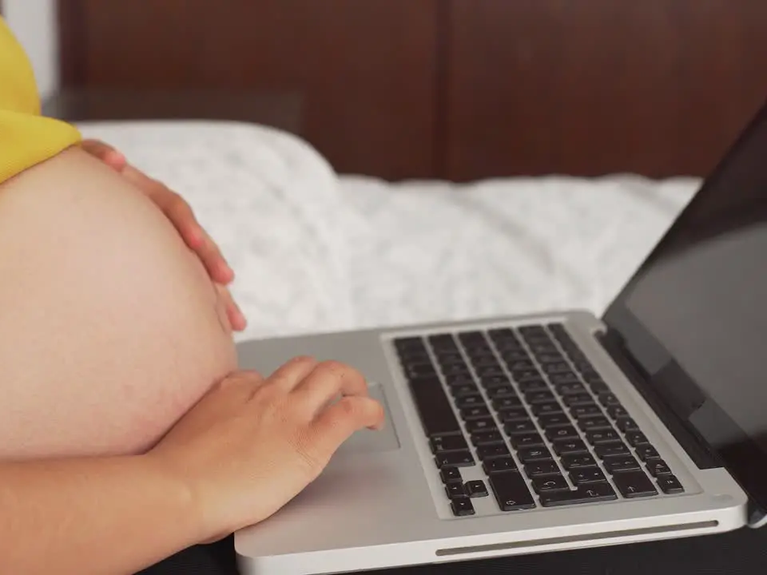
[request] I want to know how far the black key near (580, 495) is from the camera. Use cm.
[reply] The camera is 69.8 centimetres from the black key near (580, 495).
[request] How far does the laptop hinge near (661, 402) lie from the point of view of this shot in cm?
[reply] Its depth is about 80.0 centimetres.
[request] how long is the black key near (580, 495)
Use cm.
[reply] Around 3.4 centimetres long.
